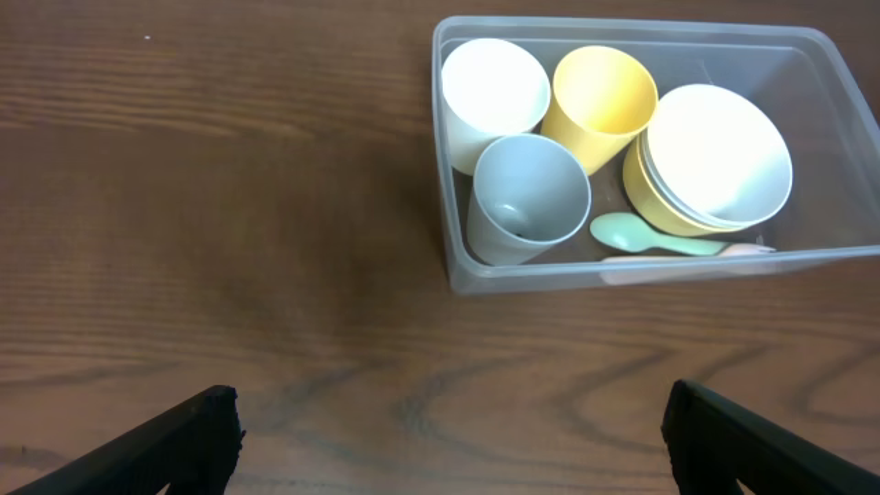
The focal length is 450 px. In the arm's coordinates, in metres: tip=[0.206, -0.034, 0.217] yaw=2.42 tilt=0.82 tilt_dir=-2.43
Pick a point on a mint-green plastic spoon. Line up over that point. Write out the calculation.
Mint-green plastic spoon: at (622, 231)
Where the gripper would land: (393, 409)
Error right in the image ≈ 0.177 m
Error up in the image ≈ 0.137 m
Image right, in the arm's axes = (cos(yaw), sin(yaw)) = (cos(2.42), sin(2.42)) = (-0.751, 0.661)
Image up, in the arm's axes = (-sin(yaw), cos(yaw)) = (-0.661, -0.751)
Move = error right * image right + error up * image up = 0.177 * (-0.751, 0.661) + 0.137 * (-0.661, -0.751) = (-0.223, 0.014) m
Goal = tip + move = (0.206, -0.034) + (-0.223, 0.014) = (-0.017, -0.020) m
Length of the move = sqrt((-0.223)^2 + 0.014^2) = 0.223 m
Already lined up (within 0.02 m)? 0.223 >= 0.02, so no
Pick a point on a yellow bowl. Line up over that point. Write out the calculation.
Yellow bowl: at (667, 219)
Where the gripper would land: (393, 409)
Error right in the image ≈ 0.200 m
Error up in the image ≈ 0.139 m
Image right, in the arm's axes = (cos(yaw), sin(yaw)) = (cos(2.42), sin(2.42)) = (-0.751, 0.661)
Image up, in the arm's axes = (-sin(yaw), cos(yaw)) = (-0.661, -0.751)
Move = error right * image right + error up * image up = 0.200 * (-0.751, 0.661) + 0.139 * (-0.661, -0.751) = (-0.242, 0.028) m
Goal = tip + move = (0.206, -0.034) + (-0.242, 0.028) = (-0.036, -0.006) m
Length of the move = sqrt((-0.242)^2 + 0.028^2) = 0.244 m
Already lined up (within 0.02 m)? 0.244 >= 0.02, so no
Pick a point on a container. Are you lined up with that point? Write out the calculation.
Container: at (777, 63)
Where the gripper would land: (393, 409)
Error right in the image ≈ 0.293 m
Error up in the image ≈ 0.265 m
Image right, in the arm's axes = (cos(yaw), sin(yaw)) = (cos(2.42), sin(2.42)) = (-0.751, 0.661)
Image up, in the arm's axes = (-sin(yaw), cos(yaw)) = (-0.661, -0.751)
Move = error right * image right + error up * image up = 0.293 * (-0.751, 0.661) + 0.265 * (-0.661, -0.751) = (-0.395, -0.005) m
Goal = tip + move = (0.206, -0.034) + (-0.395, -0.005) = (-0.189, -0.039) m
Length of the move = sqrt((-0.395)^2 + (-0.005)^2) = 0.395 m
Lined up (within 0.02 m)? 0.395 >= 0.02, so no
